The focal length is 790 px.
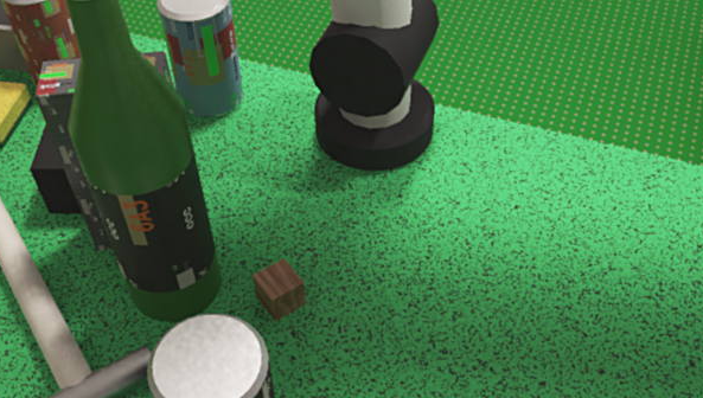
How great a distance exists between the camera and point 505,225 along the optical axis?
0.69 m

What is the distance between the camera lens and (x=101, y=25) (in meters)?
0.44

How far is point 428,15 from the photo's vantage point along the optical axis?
68.3 cm

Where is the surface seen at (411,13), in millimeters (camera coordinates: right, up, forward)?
(50, 154, 666)

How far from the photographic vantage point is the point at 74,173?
60.0 centimetres

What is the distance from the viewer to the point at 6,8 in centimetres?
72.9

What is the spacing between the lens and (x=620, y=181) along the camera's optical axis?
720mm

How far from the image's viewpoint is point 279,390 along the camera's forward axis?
58.3 cm

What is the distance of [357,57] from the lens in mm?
646

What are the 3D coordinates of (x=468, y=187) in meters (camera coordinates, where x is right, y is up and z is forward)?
(0.104, 0.010, 0.717)

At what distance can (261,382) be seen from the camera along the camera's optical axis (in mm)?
468

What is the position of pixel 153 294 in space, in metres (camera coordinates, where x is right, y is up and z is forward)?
(-0.151, -0.073, 0.596)
